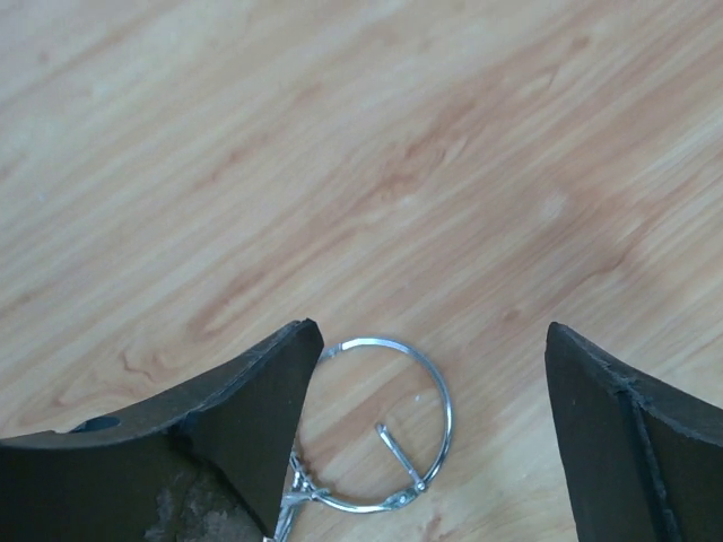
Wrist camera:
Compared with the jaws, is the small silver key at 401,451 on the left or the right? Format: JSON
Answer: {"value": "left"}
